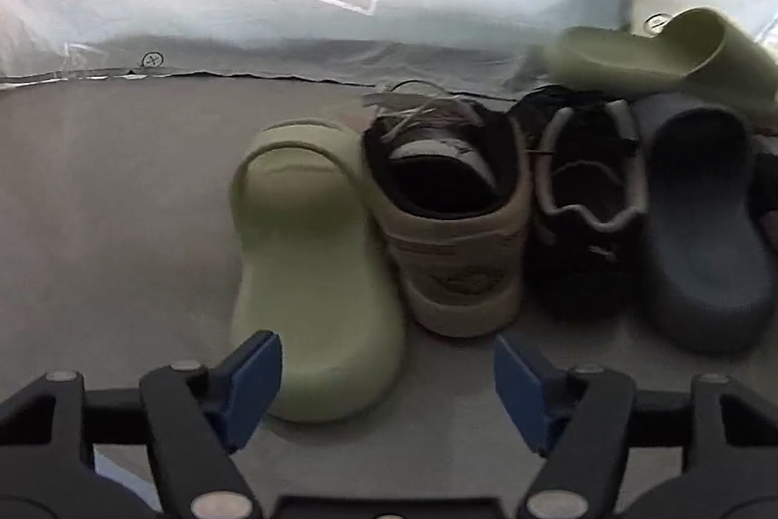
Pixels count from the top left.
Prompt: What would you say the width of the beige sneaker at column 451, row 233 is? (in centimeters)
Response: ~8.0 centimeters

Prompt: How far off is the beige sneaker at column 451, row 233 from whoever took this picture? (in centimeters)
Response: ~27.7 centimeters

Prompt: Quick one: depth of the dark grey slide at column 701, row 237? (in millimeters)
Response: ~320 millimeters

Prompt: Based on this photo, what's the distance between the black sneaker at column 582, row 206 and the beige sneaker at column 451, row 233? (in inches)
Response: ~2.7 inches

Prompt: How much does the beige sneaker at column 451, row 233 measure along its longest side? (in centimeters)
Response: ~14.3 centimeters

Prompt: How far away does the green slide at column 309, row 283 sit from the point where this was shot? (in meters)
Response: ~0.315 meters

